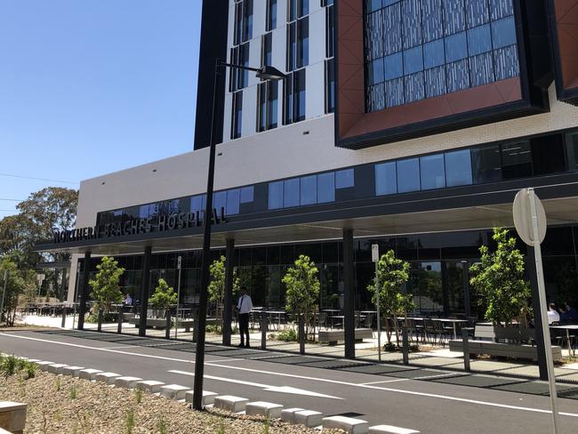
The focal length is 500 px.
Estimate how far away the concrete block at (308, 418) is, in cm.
655.9
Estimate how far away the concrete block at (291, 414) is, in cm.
677.5
